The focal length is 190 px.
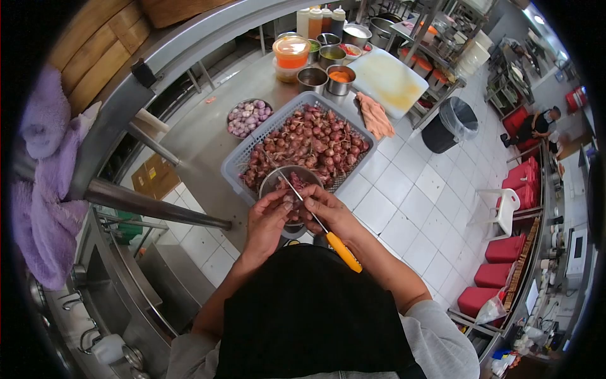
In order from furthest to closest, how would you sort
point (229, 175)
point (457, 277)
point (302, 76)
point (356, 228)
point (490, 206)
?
point (490, 206) > point (457, 277) > point (302, 76) > point (229, 175) > point (356, 228)

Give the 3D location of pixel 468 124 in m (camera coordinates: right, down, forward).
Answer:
(1.435, -0.666, 1.169)

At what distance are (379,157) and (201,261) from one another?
170.0 centimetres

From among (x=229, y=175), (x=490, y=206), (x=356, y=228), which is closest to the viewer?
(x=356, y=228)

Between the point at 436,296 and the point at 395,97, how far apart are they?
162.0cm

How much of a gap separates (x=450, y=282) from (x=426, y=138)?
54.46 inches

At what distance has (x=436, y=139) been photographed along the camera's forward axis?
4.867ft

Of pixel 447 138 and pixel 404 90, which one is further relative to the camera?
pixel 447 138

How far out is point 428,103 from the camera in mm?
1293

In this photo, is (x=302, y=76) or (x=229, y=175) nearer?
(x=229, y=175)

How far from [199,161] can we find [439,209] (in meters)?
1.80

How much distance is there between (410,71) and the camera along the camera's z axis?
2.350 feet

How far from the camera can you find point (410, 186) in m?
1.50

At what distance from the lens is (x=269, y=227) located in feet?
1.17

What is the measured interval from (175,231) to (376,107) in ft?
5.41

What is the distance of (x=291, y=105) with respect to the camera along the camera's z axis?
577 mm

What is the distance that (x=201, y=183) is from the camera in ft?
2.01

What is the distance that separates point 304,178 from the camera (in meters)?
0.57

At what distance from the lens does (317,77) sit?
0.62 meters

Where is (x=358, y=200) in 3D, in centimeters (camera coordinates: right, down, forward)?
(40.2, 0.8, 148.2)

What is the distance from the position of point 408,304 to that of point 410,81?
93.2 cm

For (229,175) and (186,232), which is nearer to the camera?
(229,175)

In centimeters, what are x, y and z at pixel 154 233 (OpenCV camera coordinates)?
(-129.4, 28.3, 124.0)
